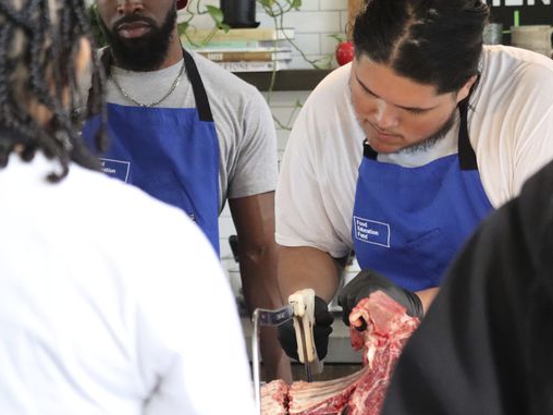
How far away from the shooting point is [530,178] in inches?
38.2

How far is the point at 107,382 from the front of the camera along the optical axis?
1.07m

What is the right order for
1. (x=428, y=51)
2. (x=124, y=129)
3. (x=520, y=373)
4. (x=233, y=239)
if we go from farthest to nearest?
(x=233, y=239) > (x=124, y=129) > (x=428, y=51) > (x=520, y=373)

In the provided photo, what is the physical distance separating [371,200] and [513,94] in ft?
1.33

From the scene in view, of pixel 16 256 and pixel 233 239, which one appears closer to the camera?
pixel 16 256

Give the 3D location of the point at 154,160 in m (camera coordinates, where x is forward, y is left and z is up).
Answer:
(2.98, 0.34, 0.13)

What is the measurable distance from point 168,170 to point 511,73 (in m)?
1.05

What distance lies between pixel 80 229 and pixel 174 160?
6.29 ft

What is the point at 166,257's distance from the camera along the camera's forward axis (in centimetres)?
106

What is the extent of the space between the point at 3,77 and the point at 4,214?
135 millimetres

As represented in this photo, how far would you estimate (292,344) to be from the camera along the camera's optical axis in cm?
225

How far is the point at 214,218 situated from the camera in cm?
300

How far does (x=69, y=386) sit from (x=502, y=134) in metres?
1.49

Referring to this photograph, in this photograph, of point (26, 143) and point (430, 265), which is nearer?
point (26, 143)

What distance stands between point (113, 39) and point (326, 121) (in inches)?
30.8

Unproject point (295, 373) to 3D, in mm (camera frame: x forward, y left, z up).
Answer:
(3885, -71, -609)

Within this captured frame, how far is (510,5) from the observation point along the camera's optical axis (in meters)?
4.00

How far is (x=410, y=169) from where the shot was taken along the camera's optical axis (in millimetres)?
2403

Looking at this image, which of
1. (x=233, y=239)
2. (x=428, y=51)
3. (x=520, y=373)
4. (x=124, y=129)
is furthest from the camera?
(x=233, y=239)

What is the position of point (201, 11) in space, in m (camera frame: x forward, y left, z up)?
(4.19, 0.30, 0.78)

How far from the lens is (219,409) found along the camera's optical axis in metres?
1.10

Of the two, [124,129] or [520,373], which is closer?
[520,373]

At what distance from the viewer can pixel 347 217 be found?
2.55m
